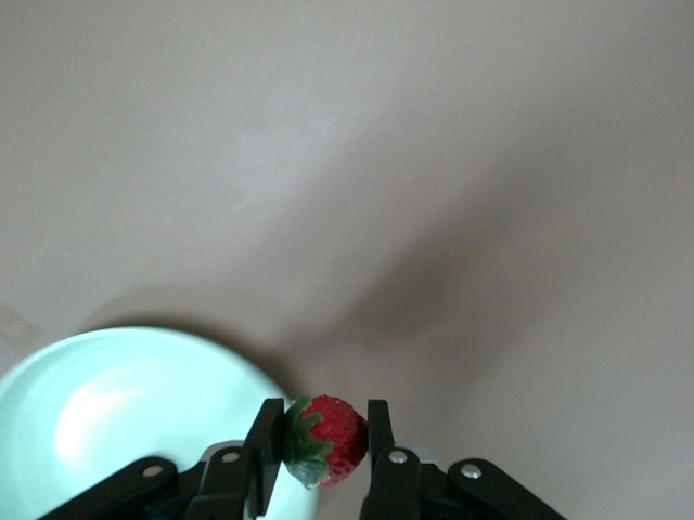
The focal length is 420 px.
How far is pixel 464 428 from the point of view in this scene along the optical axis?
0.885ft

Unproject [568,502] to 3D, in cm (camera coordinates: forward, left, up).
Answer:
(27.9, -14.6, -15.9)

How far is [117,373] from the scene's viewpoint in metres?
0.249

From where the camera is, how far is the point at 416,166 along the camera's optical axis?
233 mm

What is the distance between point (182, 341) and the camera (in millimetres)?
239

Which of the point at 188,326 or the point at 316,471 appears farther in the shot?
the point at 188,326

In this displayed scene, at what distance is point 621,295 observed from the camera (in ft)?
0.821

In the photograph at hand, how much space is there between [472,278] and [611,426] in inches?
5.38

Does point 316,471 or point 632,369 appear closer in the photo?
point 316,471

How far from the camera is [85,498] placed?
0.097 meters

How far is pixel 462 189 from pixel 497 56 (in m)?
0.071

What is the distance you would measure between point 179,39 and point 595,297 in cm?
27.5

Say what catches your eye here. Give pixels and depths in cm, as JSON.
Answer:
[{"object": "strawberry", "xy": [330, 439], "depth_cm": 14.8}]

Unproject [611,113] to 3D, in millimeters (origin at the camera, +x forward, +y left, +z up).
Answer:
(228, -143, 83)

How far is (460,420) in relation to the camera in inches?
10.57

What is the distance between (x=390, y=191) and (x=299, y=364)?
11.8 cm

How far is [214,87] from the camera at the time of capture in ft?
0.729
